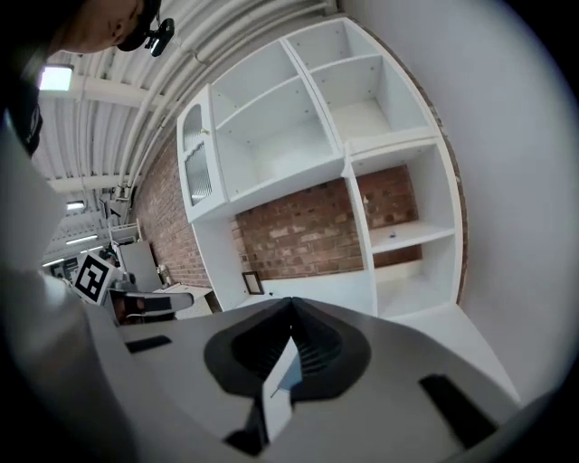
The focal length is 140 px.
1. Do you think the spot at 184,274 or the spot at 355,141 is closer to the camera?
The spot at 355,141, by the look of it.
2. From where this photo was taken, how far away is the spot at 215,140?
Around 46.1 cm.
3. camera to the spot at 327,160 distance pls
Close to 34.4 cm.
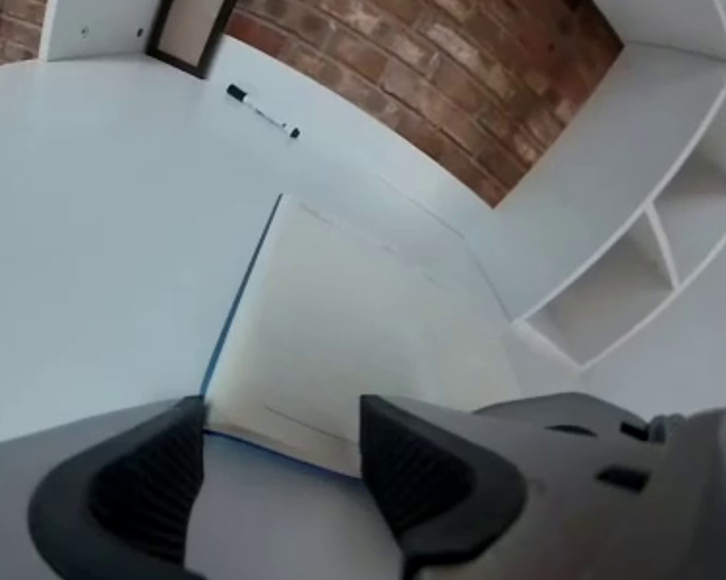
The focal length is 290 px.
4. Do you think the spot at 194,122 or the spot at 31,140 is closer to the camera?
The spot at 31,140, by the look of it.
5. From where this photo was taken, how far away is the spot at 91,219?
Around 11.0 cm.
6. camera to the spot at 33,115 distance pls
Close to 10.5 cm.
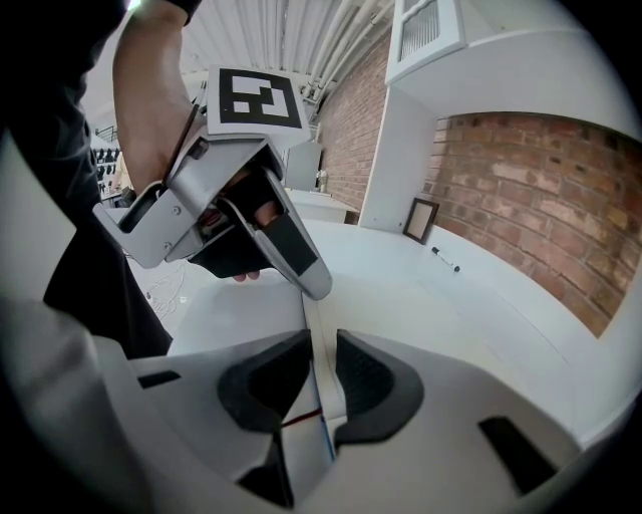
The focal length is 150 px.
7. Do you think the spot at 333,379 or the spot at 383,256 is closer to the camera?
The spot at 333,379, by the look of it.
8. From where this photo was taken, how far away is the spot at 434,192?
Around 53.3 cm.
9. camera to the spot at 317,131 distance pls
Close to 253.4 cm.
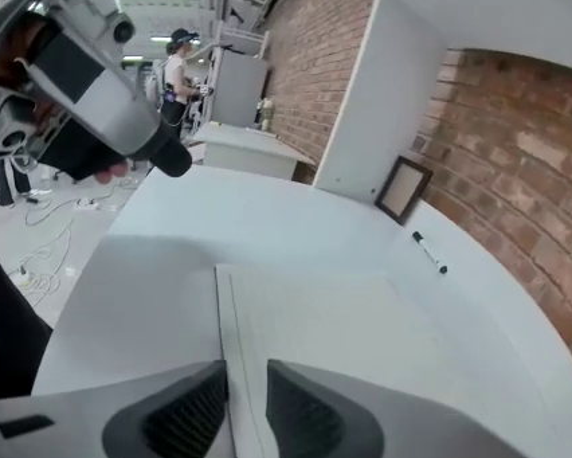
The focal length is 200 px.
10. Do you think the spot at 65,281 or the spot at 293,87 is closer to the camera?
The spot at 65,281, by the look of it.
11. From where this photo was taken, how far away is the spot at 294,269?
Around 21.1 cm.
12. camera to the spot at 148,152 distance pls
Close to 7.6 cm.
